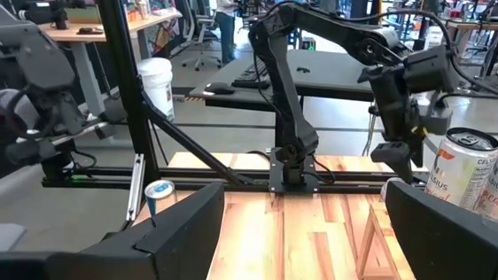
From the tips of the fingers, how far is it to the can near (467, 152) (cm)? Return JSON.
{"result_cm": 28.8}
